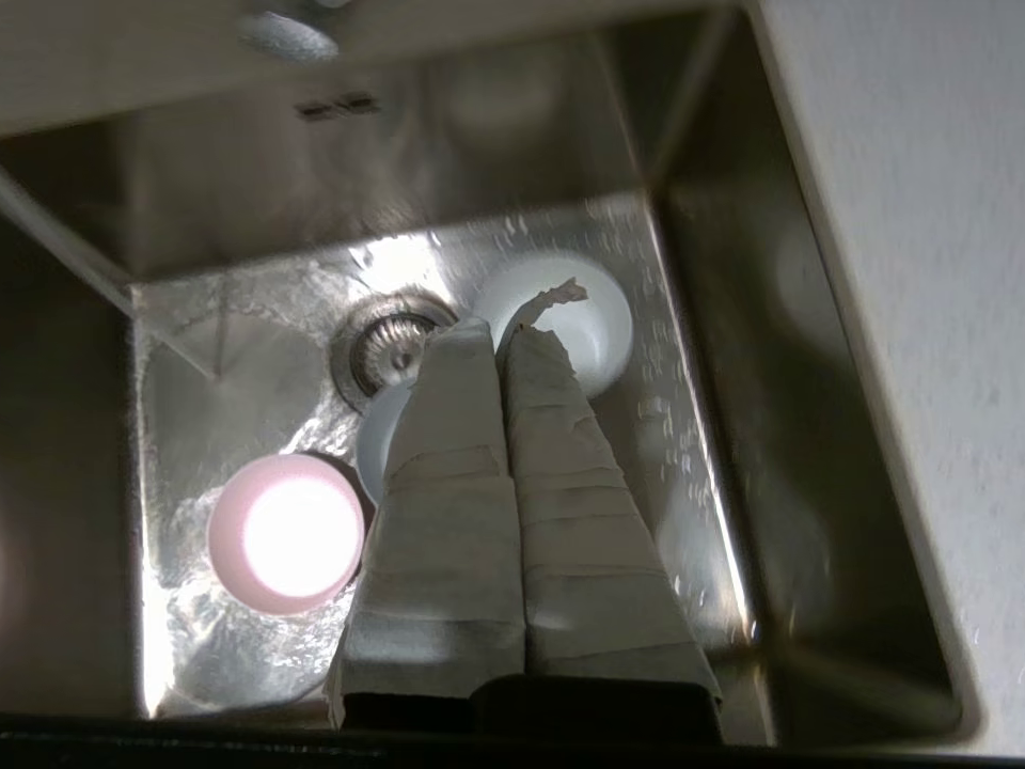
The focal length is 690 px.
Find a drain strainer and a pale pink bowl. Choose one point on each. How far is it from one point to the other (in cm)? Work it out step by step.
Drain strainer: pixel (385, 343), depth ~ 59.3 cm
Pale pink bowl: pixel (287, 535), depth ~ 55.7 cm
Gap across the image ~ 17.5 cm
Depth gap = 59.3 - 55.7 = 3.6 cm
Total distance = sqrt(gap across the image**2 + depth gap**2) = sqrt(17.5**2 + 3.6**2) = 17.9 cm
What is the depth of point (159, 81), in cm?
41.8
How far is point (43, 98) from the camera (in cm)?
42.6
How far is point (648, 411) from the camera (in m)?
0.552
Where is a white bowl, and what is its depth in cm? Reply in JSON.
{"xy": [584, 314], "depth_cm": 54.1}
